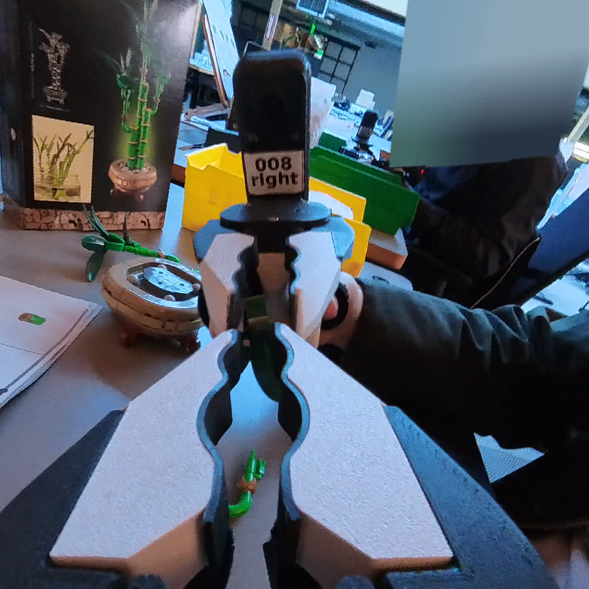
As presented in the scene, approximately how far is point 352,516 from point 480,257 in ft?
3.825

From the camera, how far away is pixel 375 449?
8.1cm

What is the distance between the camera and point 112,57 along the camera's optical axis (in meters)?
0.462

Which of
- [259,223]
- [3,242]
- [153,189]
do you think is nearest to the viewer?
[259,223]

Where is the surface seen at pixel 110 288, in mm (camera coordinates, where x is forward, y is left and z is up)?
(327, 153, 3)

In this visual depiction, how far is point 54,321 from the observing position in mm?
336

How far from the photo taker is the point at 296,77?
0.839 feet

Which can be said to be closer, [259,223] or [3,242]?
[259,223]

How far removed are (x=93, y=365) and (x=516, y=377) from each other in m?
0.358

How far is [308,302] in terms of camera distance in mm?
181

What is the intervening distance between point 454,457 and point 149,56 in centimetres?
51.9

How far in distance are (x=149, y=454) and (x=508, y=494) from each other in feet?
1.410

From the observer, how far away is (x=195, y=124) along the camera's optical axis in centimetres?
142.0

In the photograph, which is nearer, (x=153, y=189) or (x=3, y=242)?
(x=3, y=242)

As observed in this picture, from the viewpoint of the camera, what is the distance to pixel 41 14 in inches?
15.78

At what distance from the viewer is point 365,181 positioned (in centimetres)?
97.7

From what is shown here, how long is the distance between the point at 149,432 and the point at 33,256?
0.422 metres

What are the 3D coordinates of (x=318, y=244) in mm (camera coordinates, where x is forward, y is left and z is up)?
(234, -12, 25)

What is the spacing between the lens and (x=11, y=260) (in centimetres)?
39.7

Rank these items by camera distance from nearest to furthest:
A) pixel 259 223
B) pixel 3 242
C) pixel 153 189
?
pixel 259 223, pixel 3 242, pixel 153 189

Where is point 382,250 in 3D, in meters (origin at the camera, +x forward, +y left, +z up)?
(0.891, -0.178, 0.079)

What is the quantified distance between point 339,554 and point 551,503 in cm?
39.2
